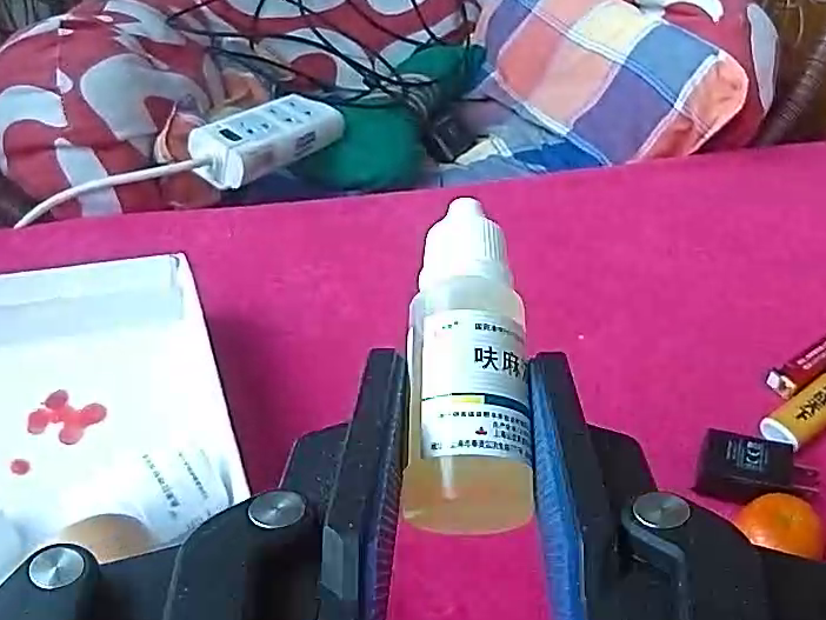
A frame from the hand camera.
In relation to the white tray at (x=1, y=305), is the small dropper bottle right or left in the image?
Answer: right
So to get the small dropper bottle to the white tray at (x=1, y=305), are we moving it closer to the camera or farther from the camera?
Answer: farther
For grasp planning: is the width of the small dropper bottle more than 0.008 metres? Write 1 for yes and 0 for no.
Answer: 1
